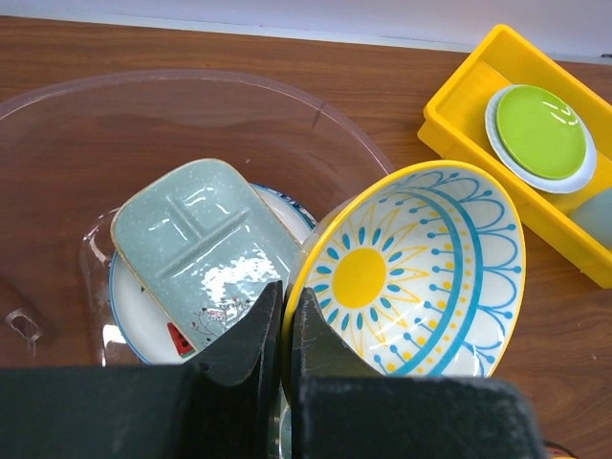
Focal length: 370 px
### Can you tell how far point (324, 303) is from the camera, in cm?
18.1 centimeters.

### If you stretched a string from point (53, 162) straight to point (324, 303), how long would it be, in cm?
It comes to 39.7 centimeters.

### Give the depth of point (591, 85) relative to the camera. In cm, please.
66.7 centimeters or so.

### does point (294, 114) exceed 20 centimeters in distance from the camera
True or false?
True

